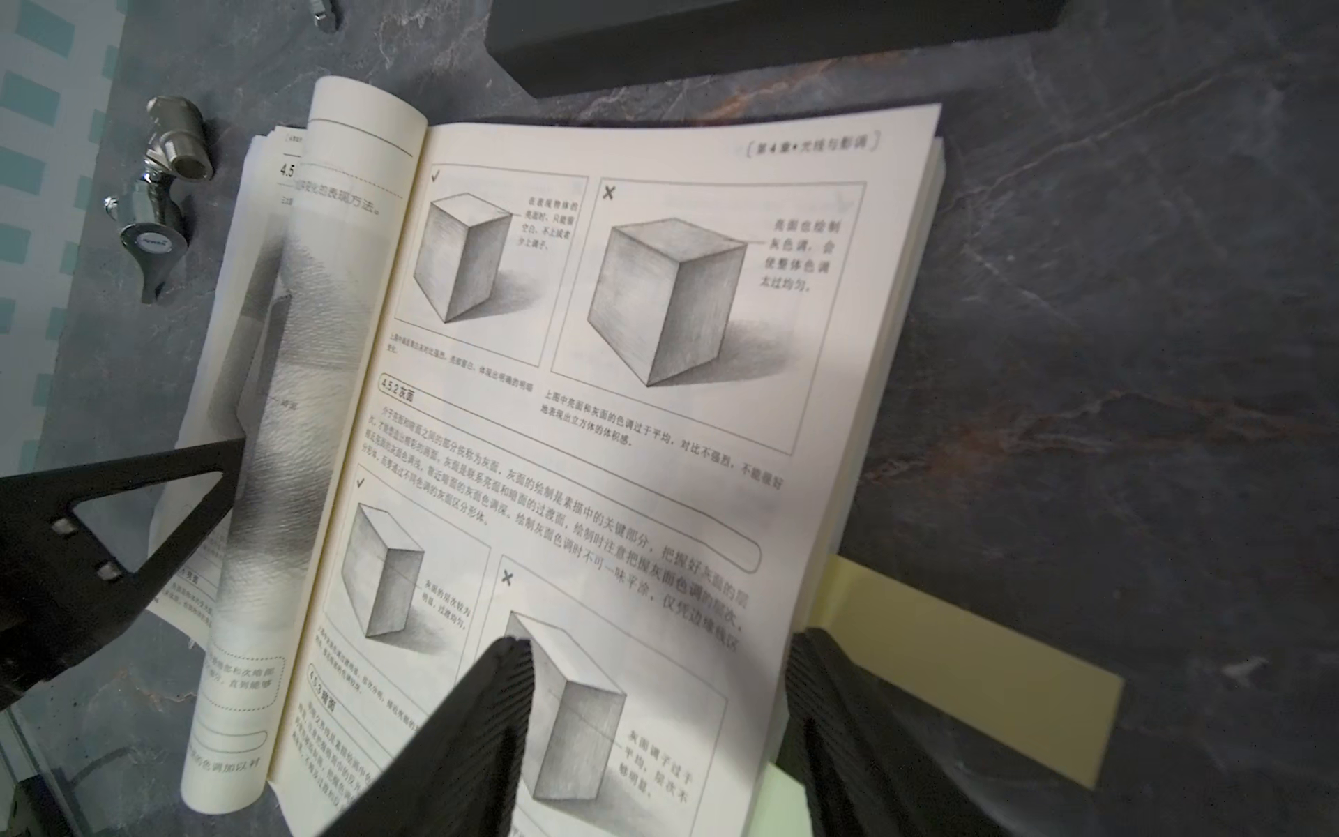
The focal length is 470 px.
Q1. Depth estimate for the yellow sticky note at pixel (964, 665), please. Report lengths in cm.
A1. Maybe 10.4cm.

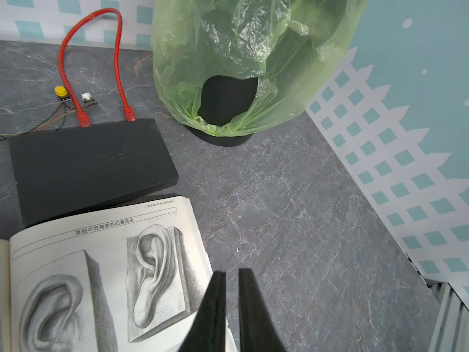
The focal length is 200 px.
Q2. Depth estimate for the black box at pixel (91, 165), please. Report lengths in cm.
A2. Maybe 23.6cm.

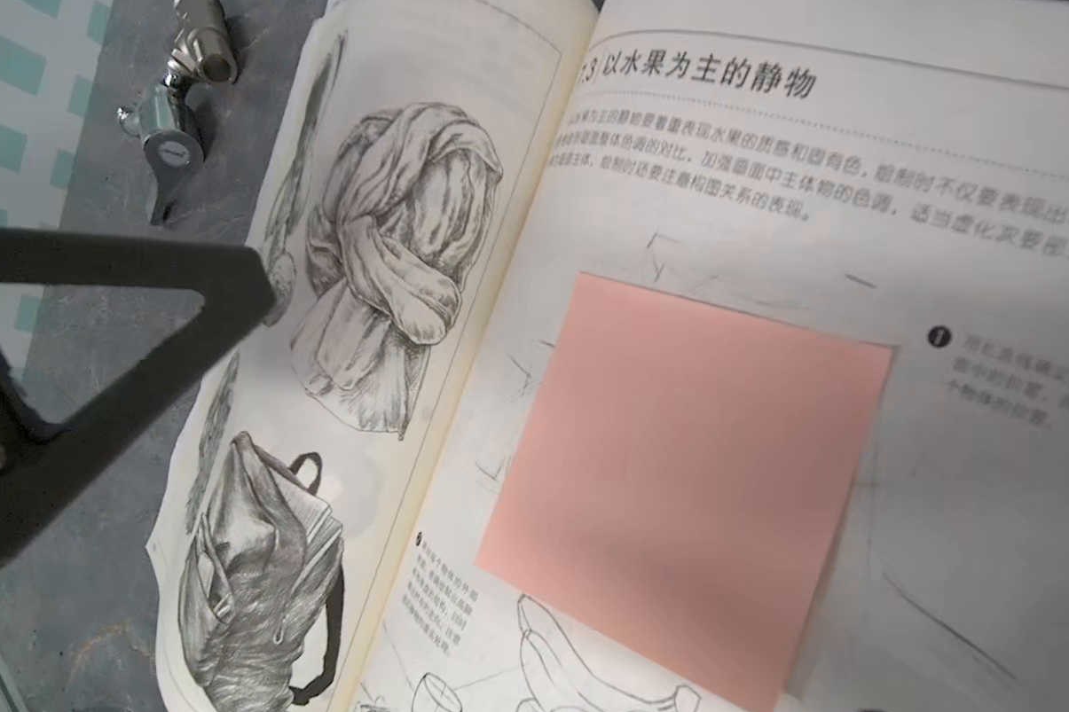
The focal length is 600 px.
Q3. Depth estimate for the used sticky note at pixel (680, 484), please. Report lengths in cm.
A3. Maybe 15.3cm.

